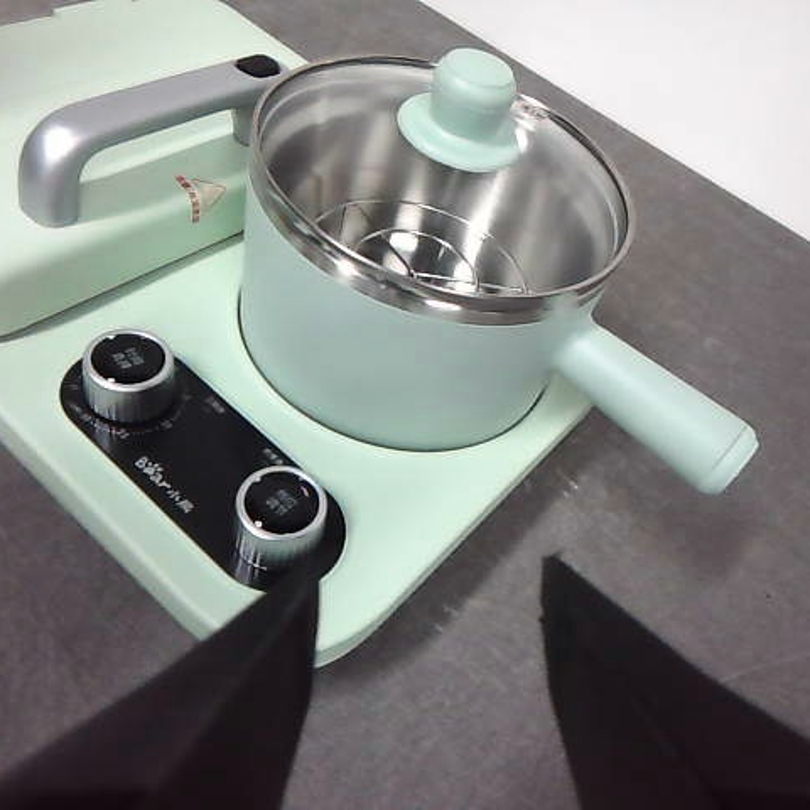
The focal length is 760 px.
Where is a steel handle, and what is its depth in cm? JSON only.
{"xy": [129, 113], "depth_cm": 30.6}
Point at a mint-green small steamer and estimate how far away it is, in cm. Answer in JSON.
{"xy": [417, 346], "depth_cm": 27.6}
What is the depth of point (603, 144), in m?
0.65
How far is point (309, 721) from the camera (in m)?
0.30
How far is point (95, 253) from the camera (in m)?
0.32
